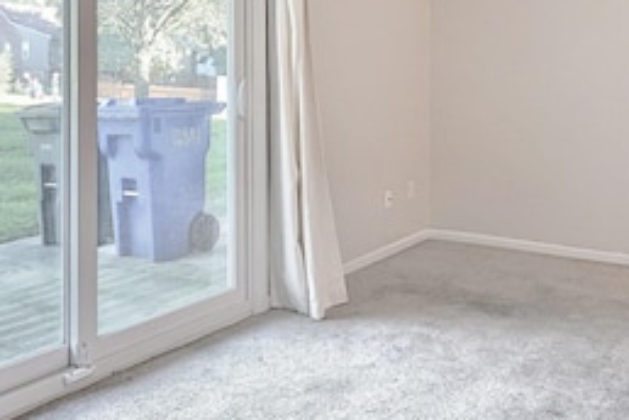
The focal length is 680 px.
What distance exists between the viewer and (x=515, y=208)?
184 inches

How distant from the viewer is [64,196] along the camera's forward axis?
2581mm

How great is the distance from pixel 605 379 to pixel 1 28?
8.32 feet

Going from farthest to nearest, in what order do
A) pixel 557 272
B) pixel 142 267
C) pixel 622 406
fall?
pixel 557 272, pixel 142 267, pixel 622 406

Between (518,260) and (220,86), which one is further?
(518,260)

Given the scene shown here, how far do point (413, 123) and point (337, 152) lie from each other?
988mm

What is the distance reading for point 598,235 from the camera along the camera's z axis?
439 centimetres

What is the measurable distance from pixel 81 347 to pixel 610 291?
2.70 m

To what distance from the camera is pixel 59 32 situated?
2.48 meters

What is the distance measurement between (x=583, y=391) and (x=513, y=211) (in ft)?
7.42

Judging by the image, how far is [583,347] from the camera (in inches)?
117

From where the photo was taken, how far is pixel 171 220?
3118 mm

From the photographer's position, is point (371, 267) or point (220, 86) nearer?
point (220, 86)

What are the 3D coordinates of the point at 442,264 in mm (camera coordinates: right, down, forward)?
(810, 313, 4319)

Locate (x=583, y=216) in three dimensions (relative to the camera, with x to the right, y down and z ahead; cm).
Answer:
(177, 2, 442)

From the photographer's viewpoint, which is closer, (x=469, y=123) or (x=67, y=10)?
(x=67, y=10)

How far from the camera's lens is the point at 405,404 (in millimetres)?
2505

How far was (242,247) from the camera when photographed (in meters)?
3.41

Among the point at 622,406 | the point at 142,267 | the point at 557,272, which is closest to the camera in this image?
the point at 622,406

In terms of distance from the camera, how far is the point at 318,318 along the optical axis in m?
3.38

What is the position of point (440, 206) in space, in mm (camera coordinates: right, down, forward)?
(934, -54, 5015)

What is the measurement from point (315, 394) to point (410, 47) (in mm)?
2775

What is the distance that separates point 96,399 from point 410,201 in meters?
2.73
